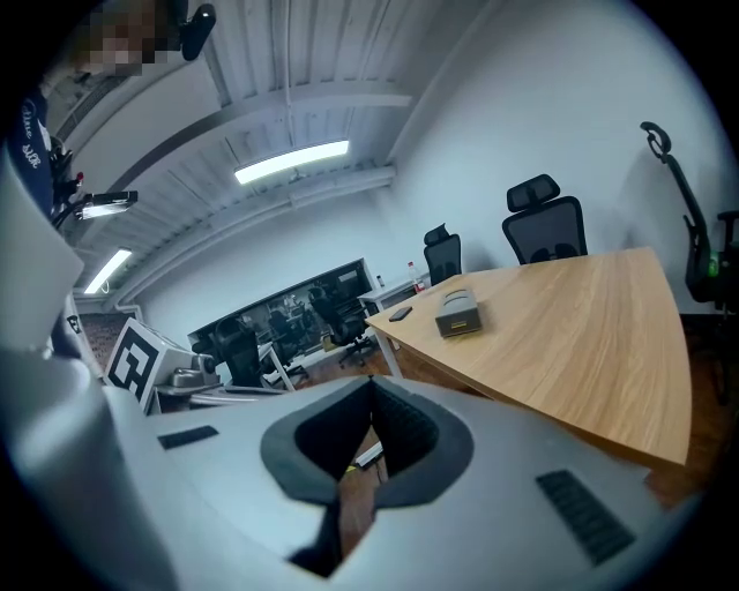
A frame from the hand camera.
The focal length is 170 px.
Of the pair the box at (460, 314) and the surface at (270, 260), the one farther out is the surface at (270, 260).
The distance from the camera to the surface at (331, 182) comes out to 2.24 m.
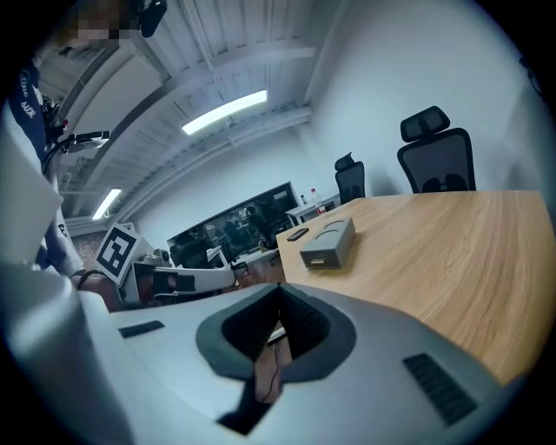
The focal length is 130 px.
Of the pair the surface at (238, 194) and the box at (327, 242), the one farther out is the surface at (238, 194).
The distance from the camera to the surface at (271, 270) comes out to 2.20 m.
